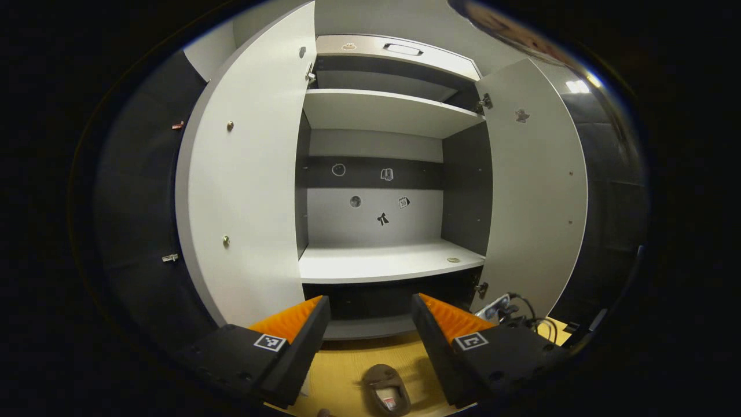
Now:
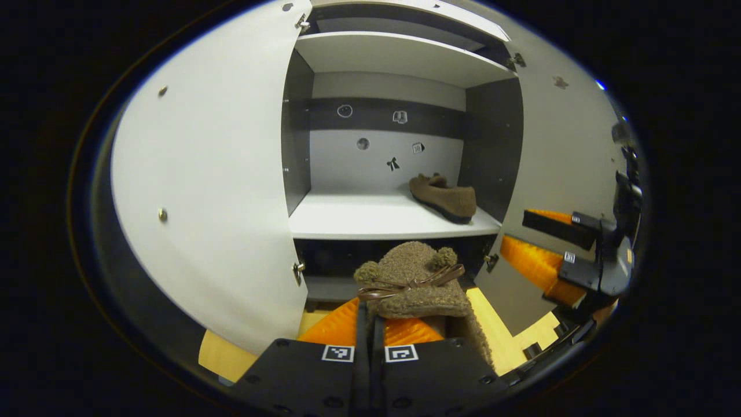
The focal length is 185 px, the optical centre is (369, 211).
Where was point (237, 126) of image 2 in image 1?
[268, 179]
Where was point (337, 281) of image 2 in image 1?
[338, 324]
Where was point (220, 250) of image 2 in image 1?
[254, 282]
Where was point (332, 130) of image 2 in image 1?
[327, 188]
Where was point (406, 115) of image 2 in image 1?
[392, 172]
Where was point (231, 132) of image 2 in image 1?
[265, 184]
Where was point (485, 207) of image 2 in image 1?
[468, 246]
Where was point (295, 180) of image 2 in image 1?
[298, 233]
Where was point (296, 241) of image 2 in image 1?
[304, 285]
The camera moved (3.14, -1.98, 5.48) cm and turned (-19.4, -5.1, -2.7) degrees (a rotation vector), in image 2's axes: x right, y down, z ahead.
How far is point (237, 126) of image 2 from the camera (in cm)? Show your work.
In image 1: (268, 179)
Lens distortion: too large to triangulate
Depth: about 13.9 cm
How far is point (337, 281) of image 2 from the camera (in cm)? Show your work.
In image 1: (338, 324)
Lens distortion: too large to triangulate
Depth: about 45.0 cm
